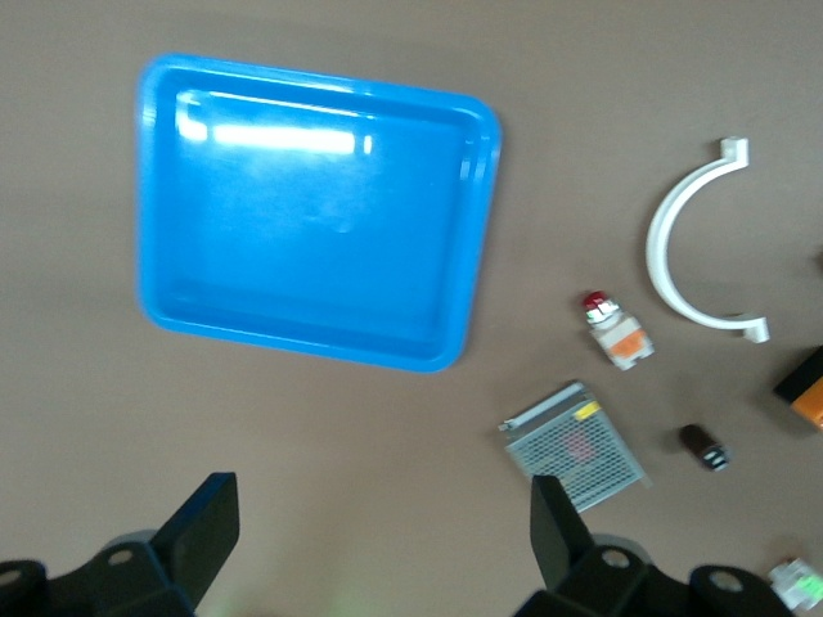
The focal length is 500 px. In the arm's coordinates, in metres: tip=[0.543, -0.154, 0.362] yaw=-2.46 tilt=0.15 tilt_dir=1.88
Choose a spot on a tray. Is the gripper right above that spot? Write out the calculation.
Tray: at (313, 215)
Where the gripper would land: (424, 296)
Offset right in the image ~ -0.110 m
Offset up in the image ~ 0.084 m
Image right, in the arm's axes = (cos(yaw), sin(yaw)) = (cos(-2.46), sin(-2.46)) = (-0.777, -0.630)
Image up, in the arm's axes = (-sin(yaw), cos(yaw)) = (0.630, -0.777)
Move = offset right * image right + offset up * image up = -0.110 * (-0.777, -0.630) + 0.084 * (0.630, -0.777) = (0.138, 0.004) m
Goal = tip + move = (0.543, -0.154) + (0.138, 0.004) = (0.681, -0.150) m
Distance to move = sqrt(0.138**2 + 0.004**2) = 0.138 m
Lined up (within 0.02 m)? 0.138 >= 0.02, so no
